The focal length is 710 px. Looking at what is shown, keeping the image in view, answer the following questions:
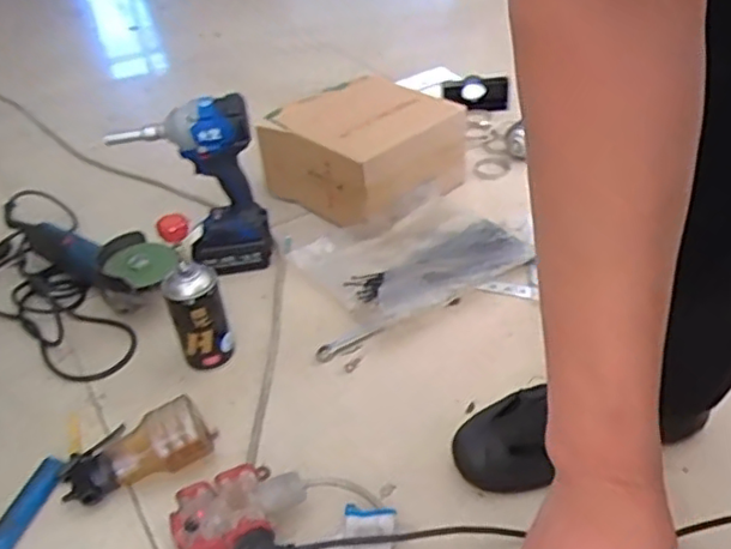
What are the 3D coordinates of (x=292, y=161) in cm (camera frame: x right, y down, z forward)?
(-11.3, -17.7, 111.2)

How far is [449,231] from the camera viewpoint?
41.25 inches

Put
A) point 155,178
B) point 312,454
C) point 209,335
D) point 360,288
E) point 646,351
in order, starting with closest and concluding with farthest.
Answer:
point 646,351 < point 312,454 < point 209,335 < point 360,288 < point 155,178

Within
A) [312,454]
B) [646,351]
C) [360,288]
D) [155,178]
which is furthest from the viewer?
[155,178]

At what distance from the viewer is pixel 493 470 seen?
0.705 m

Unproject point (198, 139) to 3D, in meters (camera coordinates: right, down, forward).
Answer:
(-0.216, -0.174, 0.922)

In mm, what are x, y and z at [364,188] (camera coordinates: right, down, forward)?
(-1, -126, 1046)

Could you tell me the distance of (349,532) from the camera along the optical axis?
65.8 centimetres

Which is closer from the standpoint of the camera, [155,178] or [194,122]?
[194,122]

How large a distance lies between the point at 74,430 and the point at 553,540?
0.640 m

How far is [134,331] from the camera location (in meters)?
0.940

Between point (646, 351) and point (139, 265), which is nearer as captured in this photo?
point (646, 351)

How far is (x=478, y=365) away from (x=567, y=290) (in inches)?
21.16

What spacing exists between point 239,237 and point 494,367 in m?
0.407

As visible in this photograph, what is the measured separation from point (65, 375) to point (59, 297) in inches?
6.34

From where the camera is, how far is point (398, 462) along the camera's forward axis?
76.1 cm

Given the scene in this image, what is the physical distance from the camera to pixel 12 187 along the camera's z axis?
50.15 inches

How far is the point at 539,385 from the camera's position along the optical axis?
76.1 cm

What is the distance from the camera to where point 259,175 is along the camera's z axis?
115.2 cm

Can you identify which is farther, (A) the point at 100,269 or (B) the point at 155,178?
(B) the point at 155,178

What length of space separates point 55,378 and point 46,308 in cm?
14.3

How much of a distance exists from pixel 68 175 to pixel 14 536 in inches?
26.12

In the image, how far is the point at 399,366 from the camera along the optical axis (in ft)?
2.874
